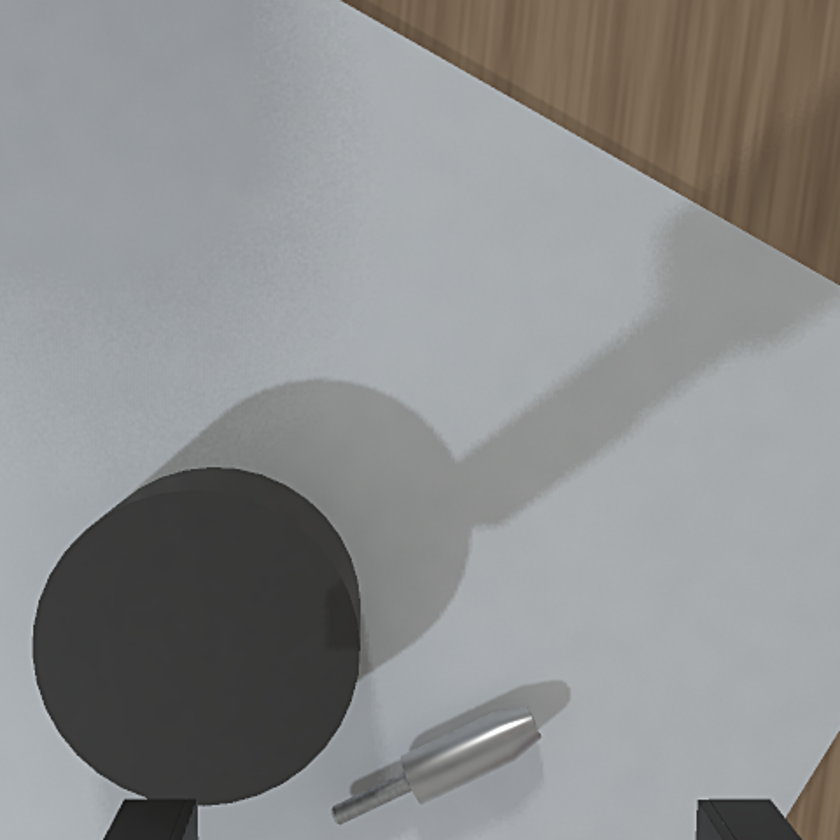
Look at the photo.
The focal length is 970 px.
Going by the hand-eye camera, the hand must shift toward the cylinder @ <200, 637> up.
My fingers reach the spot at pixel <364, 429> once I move 0.01 m left, 0.05 m up and 0.06 m forward.
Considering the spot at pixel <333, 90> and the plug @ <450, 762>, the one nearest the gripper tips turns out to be the plug @ <450, 762>.
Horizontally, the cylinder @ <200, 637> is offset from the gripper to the left.
